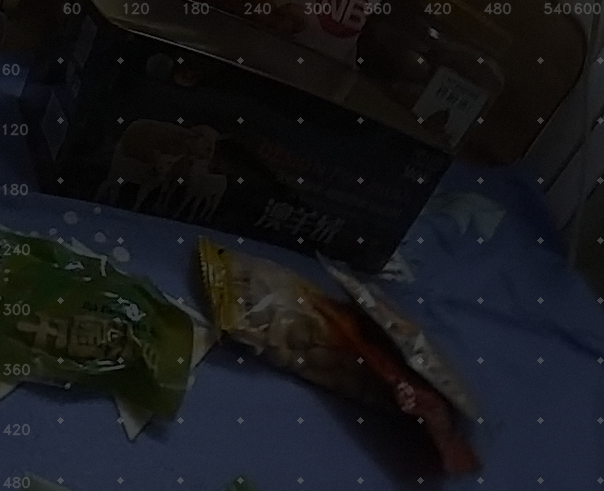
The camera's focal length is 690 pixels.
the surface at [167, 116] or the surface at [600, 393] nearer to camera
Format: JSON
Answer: {"value": "surface at [167, 116]"}
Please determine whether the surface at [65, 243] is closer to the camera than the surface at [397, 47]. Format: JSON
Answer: {"value": true}
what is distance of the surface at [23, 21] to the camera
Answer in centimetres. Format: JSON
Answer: {"value_cm": 43.1}
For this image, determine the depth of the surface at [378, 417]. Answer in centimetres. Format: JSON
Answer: {"value_cm": 28.0}
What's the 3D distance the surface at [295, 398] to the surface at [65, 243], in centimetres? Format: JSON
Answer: {"value_cm": 10.8}
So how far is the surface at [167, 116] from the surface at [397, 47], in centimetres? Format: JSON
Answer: {"value_cm": 29.1}
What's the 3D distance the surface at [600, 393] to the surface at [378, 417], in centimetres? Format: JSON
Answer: {"value_cm": 26.0}
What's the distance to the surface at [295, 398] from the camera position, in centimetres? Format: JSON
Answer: {"value_cm": 25.9}
